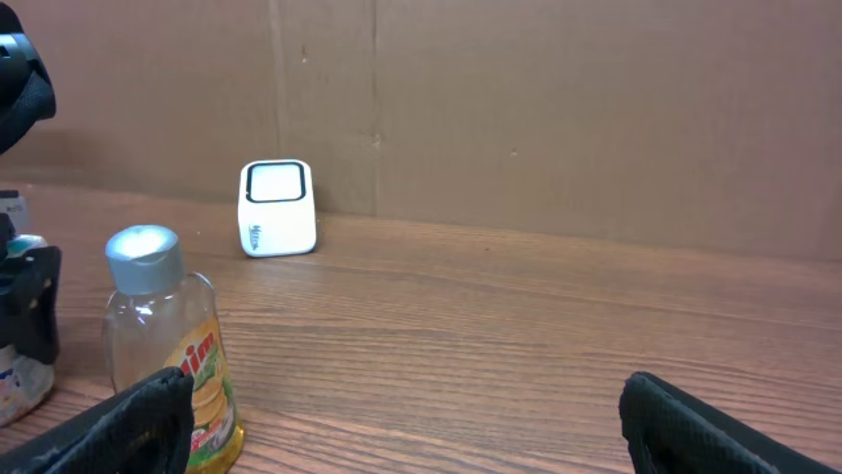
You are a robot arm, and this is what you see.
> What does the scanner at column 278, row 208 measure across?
Roughly 9.0 cm.
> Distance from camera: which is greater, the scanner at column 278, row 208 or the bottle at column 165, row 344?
the scanner
